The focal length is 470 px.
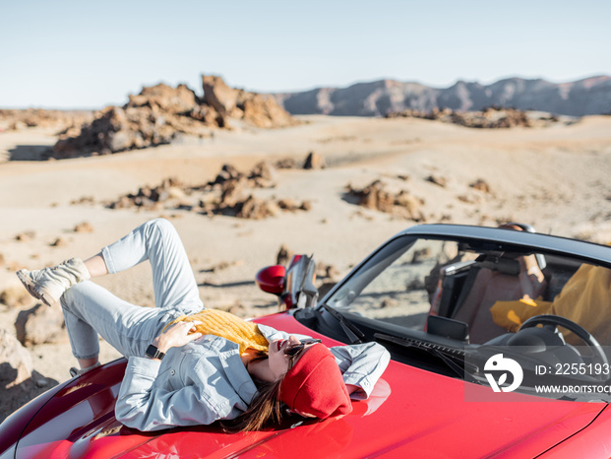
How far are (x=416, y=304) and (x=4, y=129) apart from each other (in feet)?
176

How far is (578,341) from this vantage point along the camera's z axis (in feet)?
6.81

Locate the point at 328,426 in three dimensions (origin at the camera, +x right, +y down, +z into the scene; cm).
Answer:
(8, 69, 164)

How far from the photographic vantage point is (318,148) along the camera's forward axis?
102 ft

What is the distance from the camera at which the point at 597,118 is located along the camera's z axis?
135ft

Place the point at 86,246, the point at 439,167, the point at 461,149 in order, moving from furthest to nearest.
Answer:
the point at 461,149, the point at 439,167, the point at 86,246

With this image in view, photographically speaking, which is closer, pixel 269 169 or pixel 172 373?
pixel 172 373

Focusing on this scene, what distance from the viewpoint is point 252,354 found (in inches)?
80.7

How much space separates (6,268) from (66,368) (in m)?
3.90

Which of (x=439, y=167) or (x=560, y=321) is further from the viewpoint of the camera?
(x=439, y=167)

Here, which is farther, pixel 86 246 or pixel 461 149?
pixel 461 149

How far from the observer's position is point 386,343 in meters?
2.23

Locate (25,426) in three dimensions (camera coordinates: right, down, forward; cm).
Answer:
(-109, 77, 184)

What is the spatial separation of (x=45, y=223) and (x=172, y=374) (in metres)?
10.9

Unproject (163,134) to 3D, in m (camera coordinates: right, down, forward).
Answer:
(-9.30, -6.24, 30.98)

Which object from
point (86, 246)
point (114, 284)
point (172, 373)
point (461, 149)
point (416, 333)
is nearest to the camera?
point (172, 373)

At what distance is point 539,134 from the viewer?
34559mm

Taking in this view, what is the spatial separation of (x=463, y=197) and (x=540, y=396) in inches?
577

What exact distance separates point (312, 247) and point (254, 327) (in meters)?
7.23

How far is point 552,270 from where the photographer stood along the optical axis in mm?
3058

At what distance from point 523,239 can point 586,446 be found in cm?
112

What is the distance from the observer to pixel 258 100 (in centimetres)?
4700

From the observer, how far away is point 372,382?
182 cm
